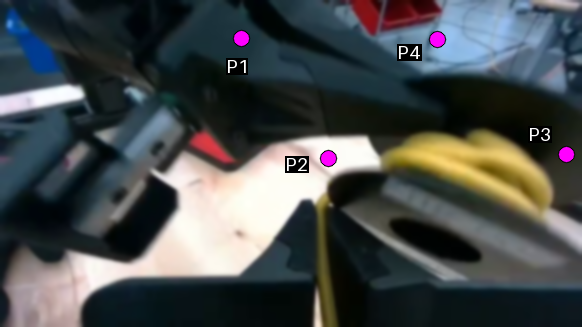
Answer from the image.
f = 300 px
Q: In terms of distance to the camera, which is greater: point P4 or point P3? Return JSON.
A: {"result": "point P4"}
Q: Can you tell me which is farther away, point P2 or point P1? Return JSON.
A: {"result": "point P2"}
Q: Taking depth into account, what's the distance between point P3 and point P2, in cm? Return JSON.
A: {"result_cm": 32.8}
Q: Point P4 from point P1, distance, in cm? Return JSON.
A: {"result_cm": 412.9}
